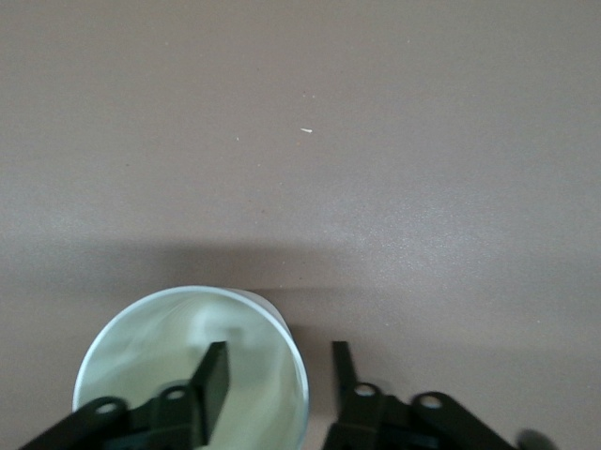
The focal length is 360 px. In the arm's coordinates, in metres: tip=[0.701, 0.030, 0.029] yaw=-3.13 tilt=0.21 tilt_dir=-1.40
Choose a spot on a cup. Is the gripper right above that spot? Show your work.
Cup: at (153, 346)
Where the gripper would land: (284, 343)
Gap right in the image ≈ -0.053 m
Gap up in the image ≈ 0.009 m
Image right, in the arm's axes = (cos(yaw), sin(yaw)) = (cos(-3.13), sin(-3.13)) = (-1.000, -0.012)
Image up, in the arm's axes = (-sin(yaw), cos(yaw)) = (0.012, -1.000)
Move = gap right × image right + gap up × image up = -0.053 × (-1.000, -0.012) + 0.009 × (0.012, -1.000) = (0.053, -0.008) m
New position = tip + move = (0.701, 0.030) + (0.053, -0.008) = (0.754, 0.022) m
Length of the move = √(0.053² + (-0.008)²) = 0.054 m
Lined up (within 0.02 m)? 0.054 ≥ 0.02, so no
